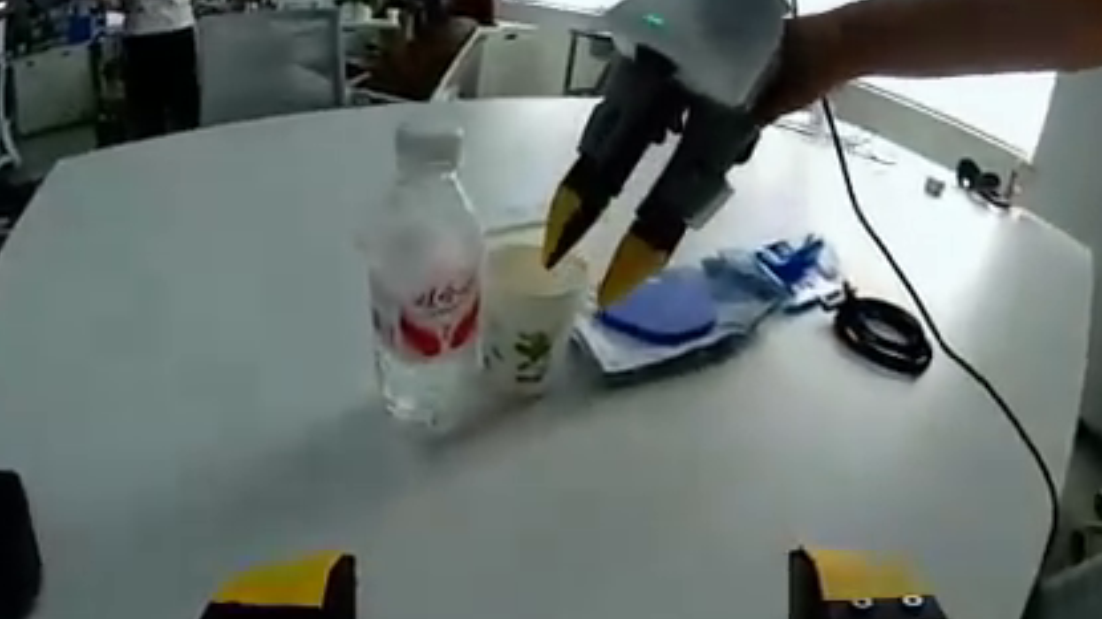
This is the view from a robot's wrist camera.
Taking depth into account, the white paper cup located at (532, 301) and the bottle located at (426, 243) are 84 mm apart.
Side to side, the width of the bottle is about 58 mm.
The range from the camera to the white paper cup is 326 mm.
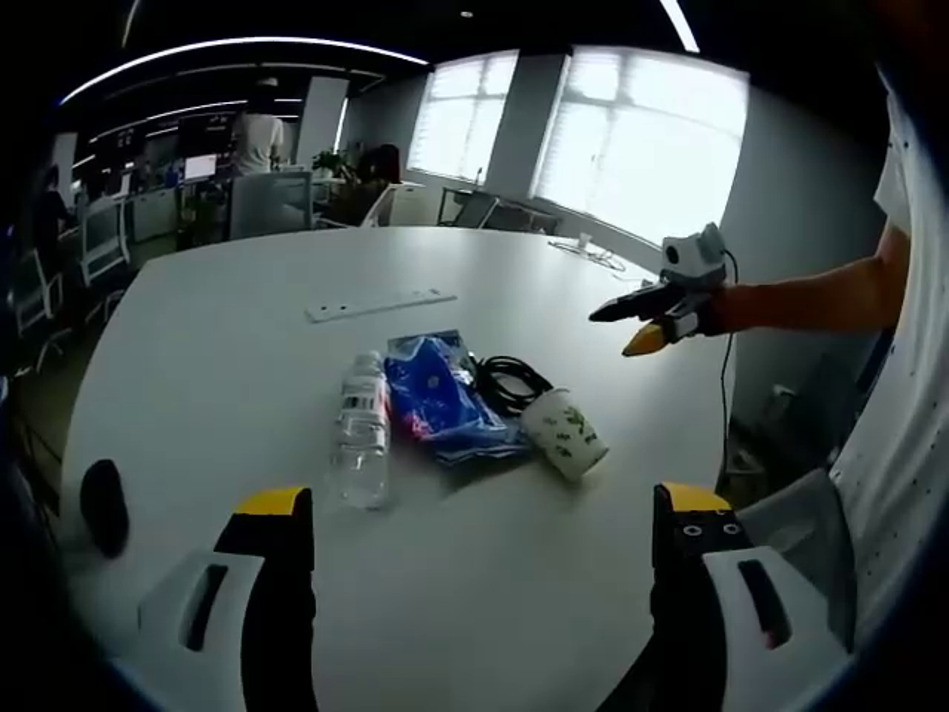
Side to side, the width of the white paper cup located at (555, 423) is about 54 mm.
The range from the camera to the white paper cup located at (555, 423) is 300 mm.
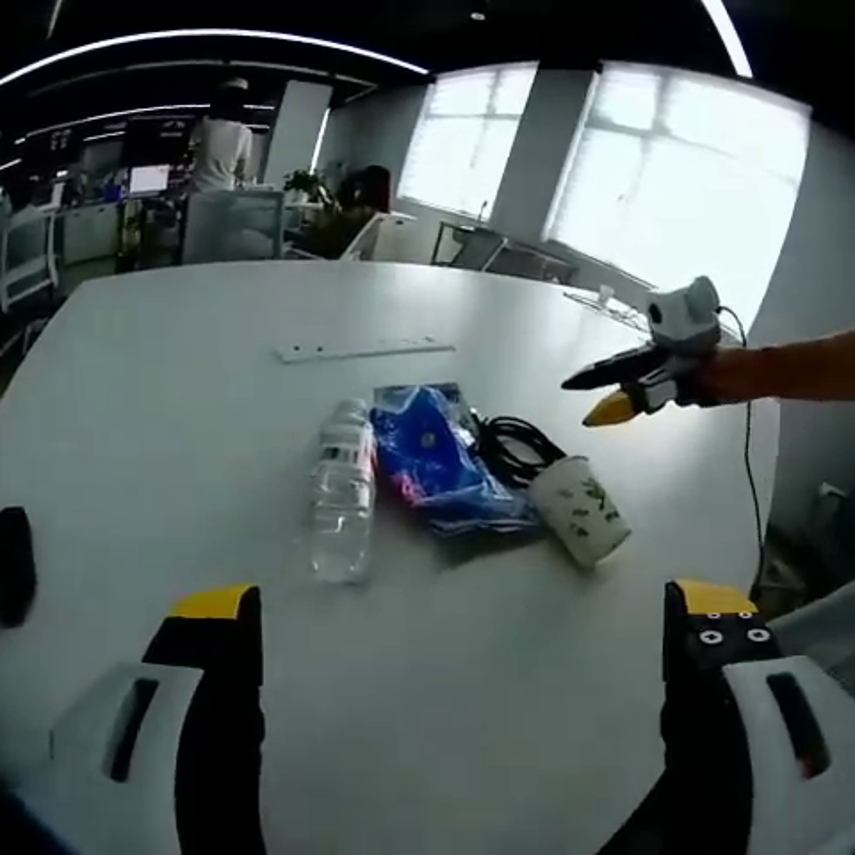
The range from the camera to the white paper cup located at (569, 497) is 301 mm.
